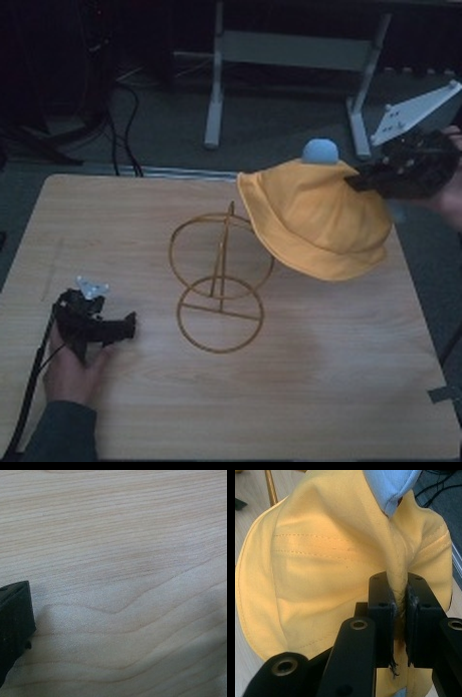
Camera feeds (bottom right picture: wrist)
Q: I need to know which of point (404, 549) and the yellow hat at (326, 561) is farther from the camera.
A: The yellow hat at (326, 561) is the more distant one.
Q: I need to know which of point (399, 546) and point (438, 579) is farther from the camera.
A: Point (438, 579) is the more distant one.
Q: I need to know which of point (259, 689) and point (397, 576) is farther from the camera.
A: Point (397, 576) is the more distant one.
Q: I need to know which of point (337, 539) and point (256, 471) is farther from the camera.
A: Point (256, 471) is the more distant one.
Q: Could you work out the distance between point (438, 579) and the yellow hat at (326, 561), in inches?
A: I get 3.1 in.
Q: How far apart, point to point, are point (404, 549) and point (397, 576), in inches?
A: About 0.5 in apart.
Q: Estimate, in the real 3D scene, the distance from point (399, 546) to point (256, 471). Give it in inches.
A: The distance is about 20.5 in.
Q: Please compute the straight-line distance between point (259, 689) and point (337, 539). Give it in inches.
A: The distance is about 3.5 in.
